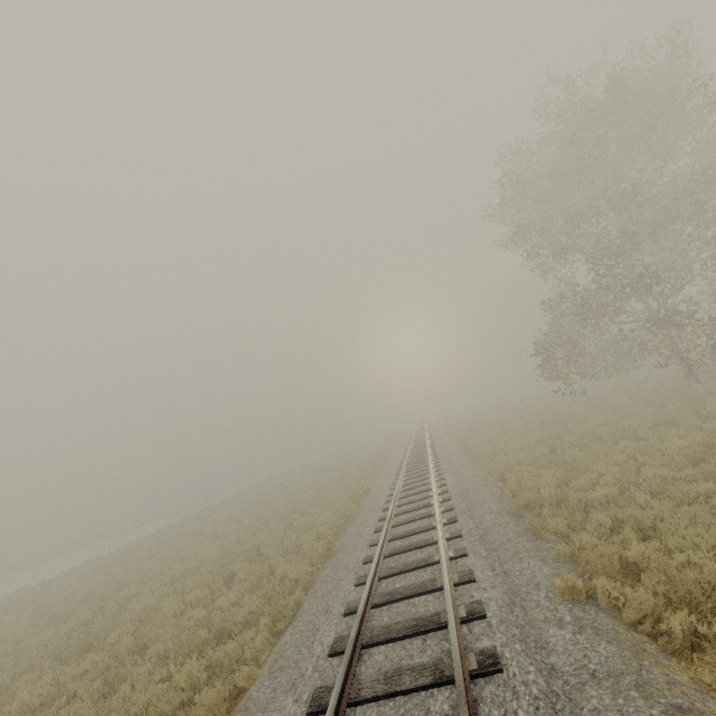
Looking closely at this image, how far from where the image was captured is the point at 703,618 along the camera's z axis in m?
4.52

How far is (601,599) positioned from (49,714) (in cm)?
1099

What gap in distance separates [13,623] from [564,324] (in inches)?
1219

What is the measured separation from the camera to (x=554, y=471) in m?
11.9

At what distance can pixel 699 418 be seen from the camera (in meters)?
12.0

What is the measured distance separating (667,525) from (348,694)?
6337mm

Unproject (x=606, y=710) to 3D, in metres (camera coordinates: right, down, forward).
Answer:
(2.43, 3.44, 3.49)

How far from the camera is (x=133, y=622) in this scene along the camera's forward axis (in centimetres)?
1084

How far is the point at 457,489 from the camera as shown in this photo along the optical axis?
12.7m

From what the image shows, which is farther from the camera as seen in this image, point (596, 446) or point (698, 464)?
point (596, 446)

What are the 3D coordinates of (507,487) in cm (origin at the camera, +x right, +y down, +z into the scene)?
(474, 410, 1135)

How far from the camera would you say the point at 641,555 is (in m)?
5.99

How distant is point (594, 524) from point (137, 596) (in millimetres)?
15954

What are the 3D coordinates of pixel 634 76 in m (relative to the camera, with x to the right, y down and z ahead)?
(12.96, -13.16, 16.75)

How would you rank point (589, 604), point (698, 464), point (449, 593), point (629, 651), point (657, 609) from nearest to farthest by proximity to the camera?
point (629, 651), point (657, 609), point (589, 604), point (449, 593), point (698, 464)

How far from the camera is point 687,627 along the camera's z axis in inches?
173

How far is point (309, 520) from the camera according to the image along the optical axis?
54.7ft

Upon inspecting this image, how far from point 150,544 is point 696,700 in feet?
108

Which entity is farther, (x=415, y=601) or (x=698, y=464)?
(x=698, y=464)

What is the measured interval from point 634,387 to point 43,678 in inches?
1218

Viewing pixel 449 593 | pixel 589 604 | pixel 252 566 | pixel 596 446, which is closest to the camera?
pixel 589 604

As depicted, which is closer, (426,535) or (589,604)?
(589,604)
